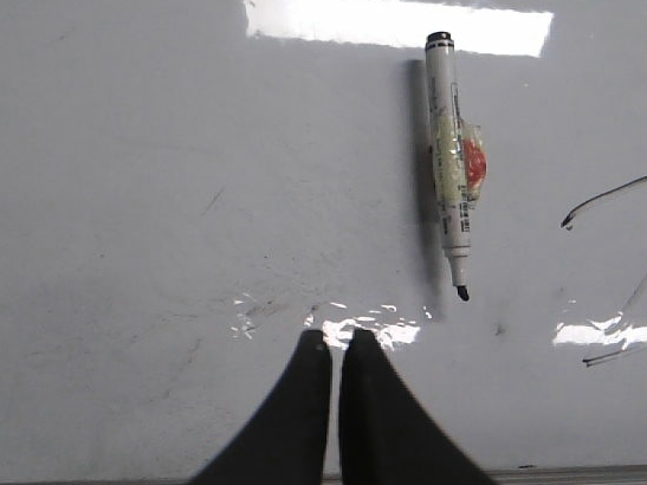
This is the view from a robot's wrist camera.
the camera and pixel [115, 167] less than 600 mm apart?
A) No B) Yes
B
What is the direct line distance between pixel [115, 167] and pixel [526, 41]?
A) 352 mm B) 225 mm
B
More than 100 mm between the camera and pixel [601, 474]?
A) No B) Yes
B
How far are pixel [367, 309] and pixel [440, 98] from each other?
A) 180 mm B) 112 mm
B
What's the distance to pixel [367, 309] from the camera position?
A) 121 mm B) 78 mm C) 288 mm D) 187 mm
C
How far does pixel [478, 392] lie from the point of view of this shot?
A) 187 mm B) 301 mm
B
